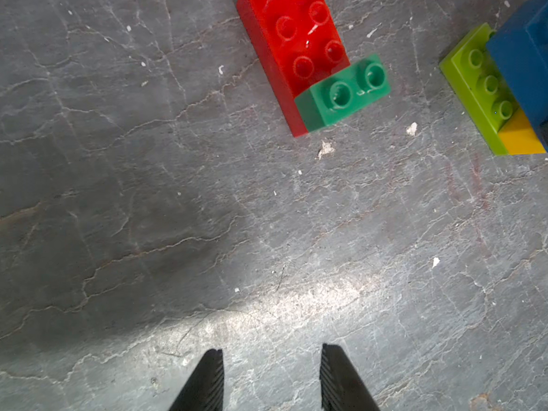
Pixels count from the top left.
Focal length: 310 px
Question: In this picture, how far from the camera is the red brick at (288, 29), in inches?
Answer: 5.0

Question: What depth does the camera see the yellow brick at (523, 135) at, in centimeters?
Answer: 16.4

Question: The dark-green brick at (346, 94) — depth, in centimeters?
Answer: 11.5

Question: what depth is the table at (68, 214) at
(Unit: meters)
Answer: 0.130

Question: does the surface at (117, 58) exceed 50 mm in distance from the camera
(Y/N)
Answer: Y

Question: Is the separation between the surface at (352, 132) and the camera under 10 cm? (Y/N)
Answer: N

